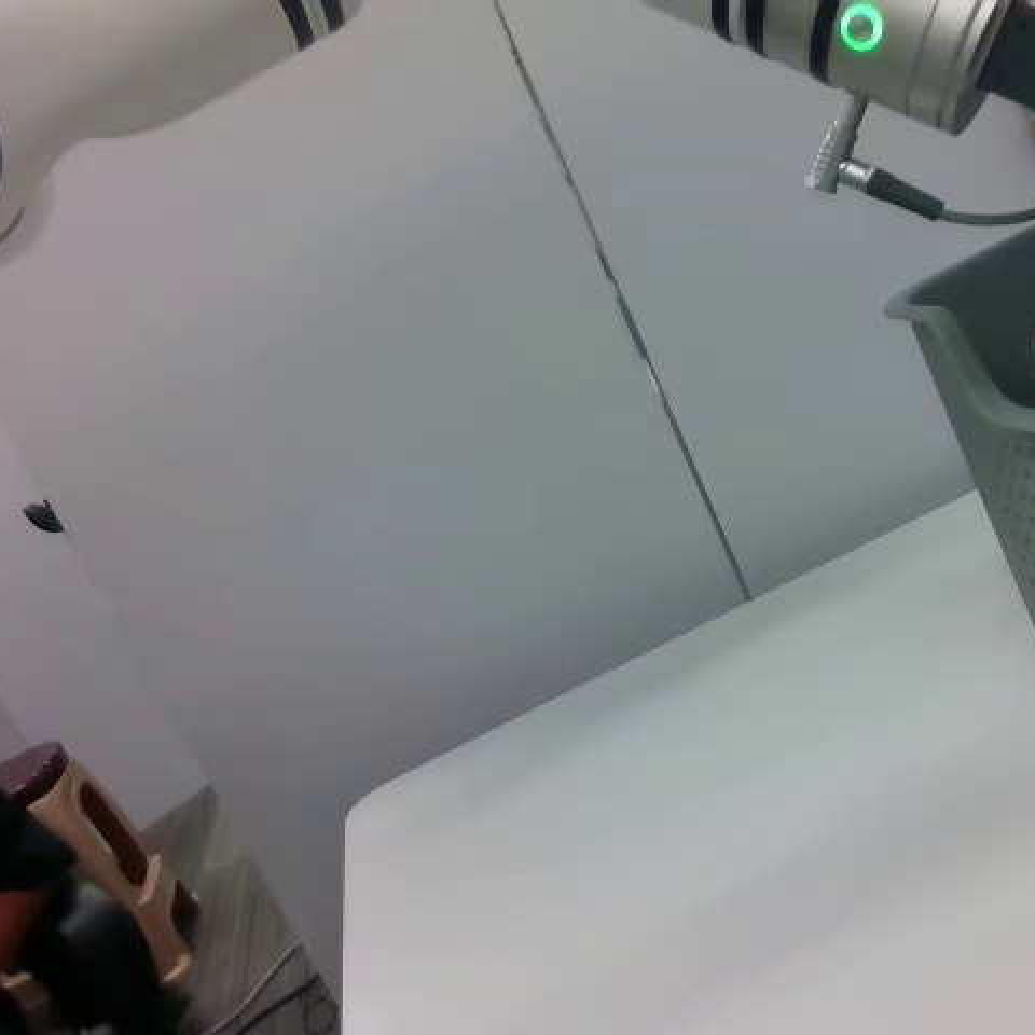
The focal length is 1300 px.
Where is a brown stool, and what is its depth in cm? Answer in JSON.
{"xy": [39, 777], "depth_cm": 222.0}
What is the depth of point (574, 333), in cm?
91.8
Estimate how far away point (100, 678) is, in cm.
297.3
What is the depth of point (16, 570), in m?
2.885
